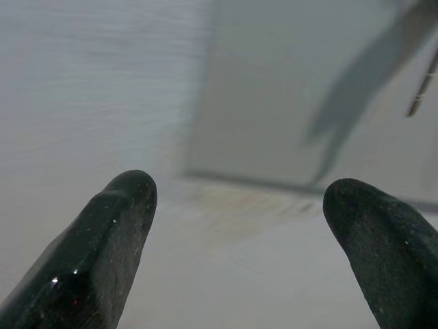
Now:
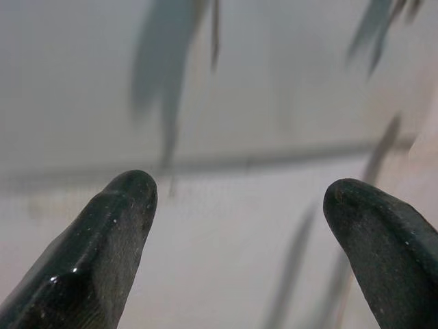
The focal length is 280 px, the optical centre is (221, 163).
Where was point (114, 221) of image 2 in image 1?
on the gripper
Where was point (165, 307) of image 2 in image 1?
[269, 291]
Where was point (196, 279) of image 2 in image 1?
[299, 277]
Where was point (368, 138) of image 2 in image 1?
out of view
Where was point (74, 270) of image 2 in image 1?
on the gripper
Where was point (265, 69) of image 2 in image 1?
[420, 138]
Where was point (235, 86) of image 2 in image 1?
[393, 145]
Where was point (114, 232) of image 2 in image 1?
on the gripper
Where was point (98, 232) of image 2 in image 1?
on the gripper
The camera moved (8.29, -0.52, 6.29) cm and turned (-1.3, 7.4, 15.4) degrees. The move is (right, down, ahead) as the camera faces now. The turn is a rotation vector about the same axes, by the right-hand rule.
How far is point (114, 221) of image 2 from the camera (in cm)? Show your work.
Same point in image 1: it moves with the camera, so can't triangulate
Depth by eye ≈ 6.6 cm
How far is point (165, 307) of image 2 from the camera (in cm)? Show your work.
Same point in image 1: (269, 291)
Lens distortion: small
Corrected for the turn = (269, 291) rotated by (1.3, -7.4, -15.4) degrees = (263, 269)
Disparity in x = 263 - 165 = 98 px
Pixels from centre = 263 - 221 = 42 px
Depth = (focal length × move right - pixels from centre × move ahead) / disparity = (280 × 8.29 - 42 × 6.29) / 98 = (2321.2 - 264.18) / 98 = 2057.02 / 98 = 21.0 cm
